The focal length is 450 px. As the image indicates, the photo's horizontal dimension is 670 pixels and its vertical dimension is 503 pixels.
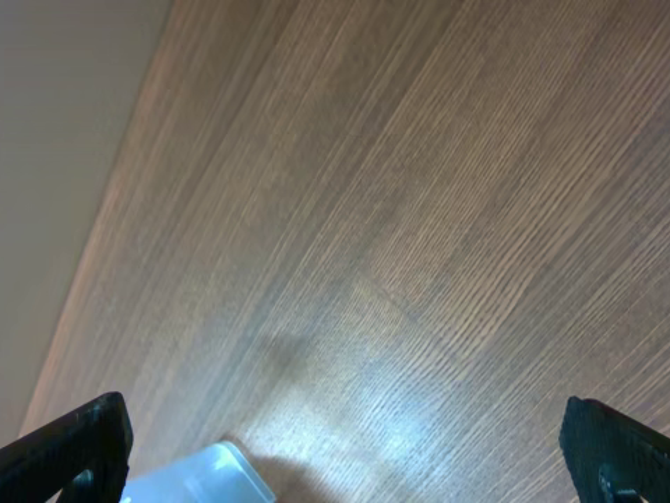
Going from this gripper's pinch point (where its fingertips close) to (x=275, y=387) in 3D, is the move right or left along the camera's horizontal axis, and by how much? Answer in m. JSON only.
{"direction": "left", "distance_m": 0.053}

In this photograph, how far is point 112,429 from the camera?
0.09 m

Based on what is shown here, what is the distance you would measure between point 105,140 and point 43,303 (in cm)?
20.0

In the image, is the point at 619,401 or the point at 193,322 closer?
the point at 619,401

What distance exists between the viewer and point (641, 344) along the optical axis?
0.24 meters

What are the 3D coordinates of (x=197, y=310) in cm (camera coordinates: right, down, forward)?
(-12.4, 5.4, 41.7)

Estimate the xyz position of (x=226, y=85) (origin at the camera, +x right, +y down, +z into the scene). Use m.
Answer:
(-0.091, -0.140, 0.387)

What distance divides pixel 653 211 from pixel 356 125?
7.69 inches

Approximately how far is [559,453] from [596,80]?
0.22m

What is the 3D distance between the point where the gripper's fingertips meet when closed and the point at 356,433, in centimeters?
26.6

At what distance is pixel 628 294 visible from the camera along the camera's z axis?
0.808 ft

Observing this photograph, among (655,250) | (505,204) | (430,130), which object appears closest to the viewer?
(655,250)

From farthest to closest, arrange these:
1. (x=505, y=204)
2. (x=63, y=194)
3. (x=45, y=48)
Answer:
1. (x=63, y=194)
2. (x=45, y=48)
3. (x=505, y=204)

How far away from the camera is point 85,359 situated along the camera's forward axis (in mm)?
508

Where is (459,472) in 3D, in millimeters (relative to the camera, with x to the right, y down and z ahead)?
(84, 149, 301)

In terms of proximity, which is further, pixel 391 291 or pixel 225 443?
pixel 225 443

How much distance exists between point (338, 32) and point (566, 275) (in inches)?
9.10

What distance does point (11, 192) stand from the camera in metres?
0.42

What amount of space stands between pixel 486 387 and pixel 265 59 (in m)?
0.30

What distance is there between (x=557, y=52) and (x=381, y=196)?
140mm

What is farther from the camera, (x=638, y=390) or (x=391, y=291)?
(x=391, y=291)

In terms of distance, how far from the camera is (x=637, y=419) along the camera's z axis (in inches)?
9.72

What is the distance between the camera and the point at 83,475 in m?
0.08

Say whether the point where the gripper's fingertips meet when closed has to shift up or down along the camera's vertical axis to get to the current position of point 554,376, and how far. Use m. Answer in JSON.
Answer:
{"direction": "down", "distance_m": 0.042}

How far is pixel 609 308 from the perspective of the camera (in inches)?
9.91

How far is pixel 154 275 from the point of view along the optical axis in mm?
444

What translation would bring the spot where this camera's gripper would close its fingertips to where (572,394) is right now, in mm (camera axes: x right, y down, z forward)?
(138, 51, 169)
